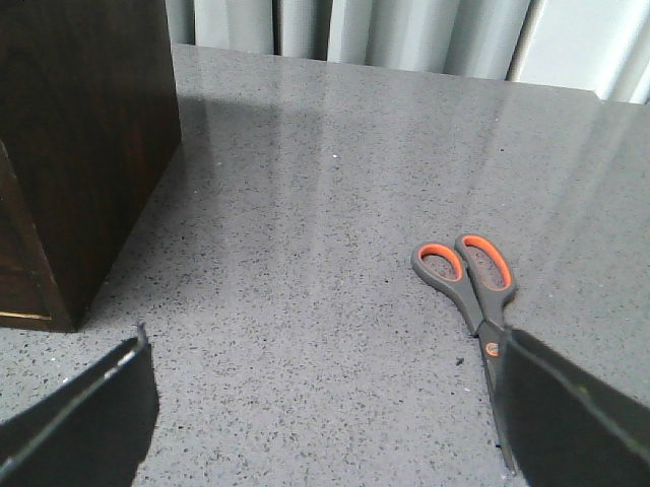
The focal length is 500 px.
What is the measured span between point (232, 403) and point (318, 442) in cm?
5.7

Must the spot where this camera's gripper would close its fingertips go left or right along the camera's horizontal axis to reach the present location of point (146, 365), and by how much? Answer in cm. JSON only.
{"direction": "left", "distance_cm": 3.8}

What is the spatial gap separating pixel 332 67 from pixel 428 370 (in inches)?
18.82

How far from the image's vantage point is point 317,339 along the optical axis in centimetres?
34.1

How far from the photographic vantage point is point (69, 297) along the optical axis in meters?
0.31

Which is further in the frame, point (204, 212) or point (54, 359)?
point (204, 212)

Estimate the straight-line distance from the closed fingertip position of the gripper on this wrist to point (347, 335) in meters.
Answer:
0.23

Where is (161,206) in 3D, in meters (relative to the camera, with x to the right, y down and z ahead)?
(-0.144, -0.023, 0.432)

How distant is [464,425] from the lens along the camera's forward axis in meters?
0.30

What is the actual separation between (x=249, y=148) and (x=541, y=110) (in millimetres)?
378

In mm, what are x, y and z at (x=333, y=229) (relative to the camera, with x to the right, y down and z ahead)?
(4, -3, 429)

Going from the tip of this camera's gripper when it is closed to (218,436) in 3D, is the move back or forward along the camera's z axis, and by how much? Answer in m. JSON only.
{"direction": "forward", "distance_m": 0.168}

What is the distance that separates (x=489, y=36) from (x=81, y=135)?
0.55m

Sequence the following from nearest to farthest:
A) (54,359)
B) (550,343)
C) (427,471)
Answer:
1. (427,471)
2. (54,359)
3. (550,343)

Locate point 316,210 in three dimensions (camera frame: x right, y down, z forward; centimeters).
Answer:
(-1.1, -2.0, 44.7)

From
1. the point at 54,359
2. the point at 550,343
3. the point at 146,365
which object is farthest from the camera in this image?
the point at 550,343

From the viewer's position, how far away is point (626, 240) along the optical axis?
0.45 m

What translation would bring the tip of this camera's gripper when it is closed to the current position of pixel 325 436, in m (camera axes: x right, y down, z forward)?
(-0.003, 0.087, 0.173)

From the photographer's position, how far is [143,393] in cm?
10.0

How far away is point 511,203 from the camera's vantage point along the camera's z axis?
0.48 m

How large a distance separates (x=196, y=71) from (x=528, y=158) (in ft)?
1.37

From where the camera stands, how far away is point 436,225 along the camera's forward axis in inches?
17.55

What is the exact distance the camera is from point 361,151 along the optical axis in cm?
52.8

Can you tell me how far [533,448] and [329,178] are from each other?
15.93 inches

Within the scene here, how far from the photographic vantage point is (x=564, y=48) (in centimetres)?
66.1

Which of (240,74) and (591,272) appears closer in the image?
(591,272)
